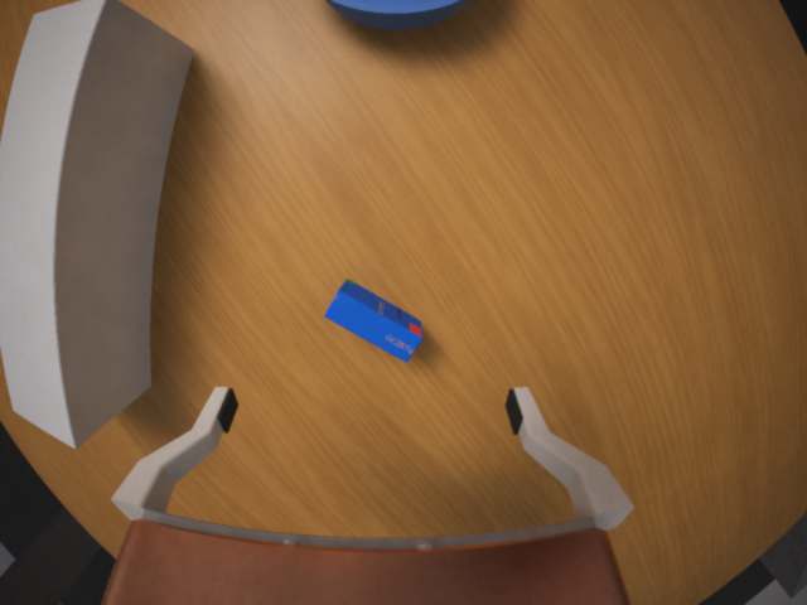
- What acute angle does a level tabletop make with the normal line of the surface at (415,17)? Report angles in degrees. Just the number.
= 11
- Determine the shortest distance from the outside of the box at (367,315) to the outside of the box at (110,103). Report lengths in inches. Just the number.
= 5.2
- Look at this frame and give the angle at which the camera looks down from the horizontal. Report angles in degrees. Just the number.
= 76
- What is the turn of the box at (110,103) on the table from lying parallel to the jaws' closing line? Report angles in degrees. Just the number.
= 77
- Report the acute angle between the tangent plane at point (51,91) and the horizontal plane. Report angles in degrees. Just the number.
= 0
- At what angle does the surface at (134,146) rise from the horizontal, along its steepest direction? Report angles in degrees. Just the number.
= 90
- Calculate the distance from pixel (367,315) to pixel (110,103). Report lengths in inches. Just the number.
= 7.1
